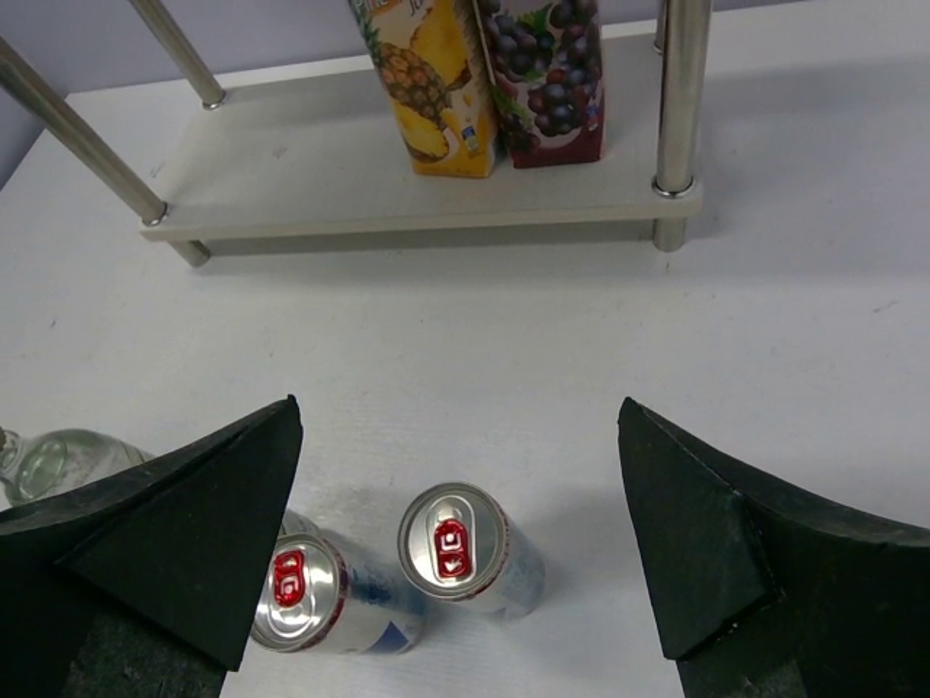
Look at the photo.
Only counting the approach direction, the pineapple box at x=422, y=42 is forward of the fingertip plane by twelve inches.
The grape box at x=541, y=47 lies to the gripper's right.
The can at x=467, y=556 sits five inches from the gripper's fingertips.
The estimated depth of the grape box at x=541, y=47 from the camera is fourteen inches.
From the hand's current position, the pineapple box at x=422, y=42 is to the left.
